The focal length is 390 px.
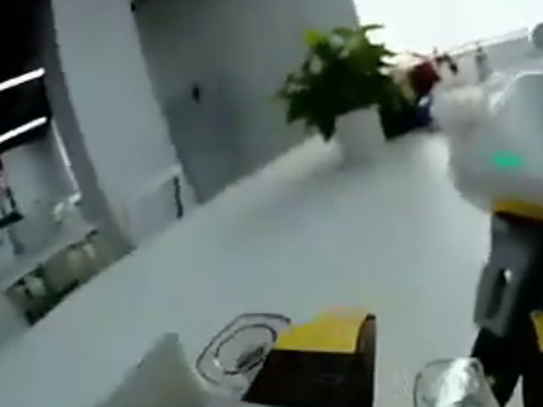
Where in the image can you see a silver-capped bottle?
[459, 406]

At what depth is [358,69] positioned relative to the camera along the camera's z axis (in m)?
0.92

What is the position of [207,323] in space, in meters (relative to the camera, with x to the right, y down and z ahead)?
(-0.102, 0.166, 0.536)

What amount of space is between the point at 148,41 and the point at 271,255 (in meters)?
3.35

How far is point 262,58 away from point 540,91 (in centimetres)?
281.5

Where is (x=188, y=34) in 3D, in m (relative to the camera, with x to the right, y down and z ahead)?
(-0.794, -1.335, 3.044)

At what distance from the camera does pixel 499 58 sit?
1.71 metres

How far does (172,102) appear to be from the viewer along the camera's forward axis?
135.44 inches

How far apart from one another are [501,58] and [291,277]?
1.86 metres

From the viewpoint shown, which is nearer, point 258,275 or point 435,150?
point 258,275

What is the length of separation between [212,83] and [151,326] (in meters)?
2.74

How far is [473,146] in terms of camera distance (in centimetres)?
11.8

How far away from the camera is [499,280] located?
0.528 ft

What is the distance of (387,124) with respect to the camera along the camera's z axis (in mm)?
1073

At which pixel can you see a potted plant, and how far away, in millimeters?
(346, 85), 923 millimeters

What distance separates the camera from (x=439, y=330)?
12.37 inches

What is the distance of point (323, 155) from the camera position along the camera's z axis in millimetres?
1260

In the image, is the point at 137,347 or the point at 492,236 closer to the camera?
the point at 492,236

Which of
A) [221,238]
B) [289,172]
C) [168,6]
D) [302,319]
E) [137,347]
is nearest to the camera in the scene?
[302,319]
